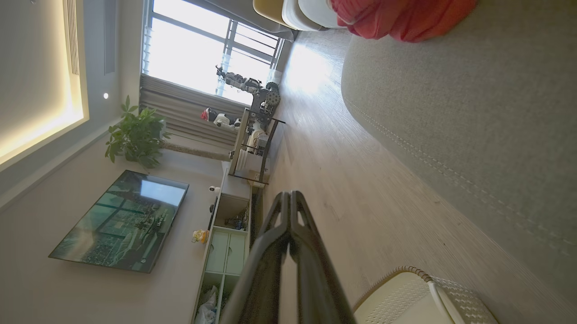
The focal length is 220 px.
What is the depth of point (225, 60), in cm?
375.0
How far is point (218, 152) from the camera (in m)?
3.311
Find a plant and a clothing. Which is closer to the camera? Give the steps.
Plant: pixel (135, 142), depth ≈ 304.3 cm
Clothing: pixel (415, 20), depth ≈ 24.2 cm
Comparison: 24.2 < 304.3
Closer to the camera: clothing
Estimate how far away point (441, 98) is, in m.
0.232
